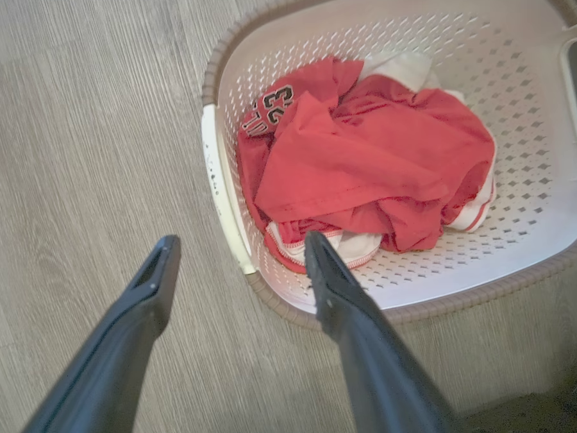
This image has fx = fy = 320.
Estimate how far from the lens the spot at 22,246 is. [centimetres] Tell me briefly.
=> The spot at 22,246 sits 32.4 cm from the camera.
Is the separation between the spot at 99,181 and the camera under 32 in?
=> yes
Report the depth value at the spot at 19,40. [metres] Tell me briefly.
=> From the viewpoint of this photo, the spot at 19,40 is 0.318 m away.
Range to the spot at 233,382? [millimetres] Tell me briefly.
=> The camera is separated from the spot at 233,382 by 371 mm.
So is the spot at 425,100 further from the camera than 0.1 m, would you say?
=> yes
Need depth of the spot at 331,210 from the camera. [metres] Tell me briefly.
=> The depth of the spot at 331,210 is 0.305 m.
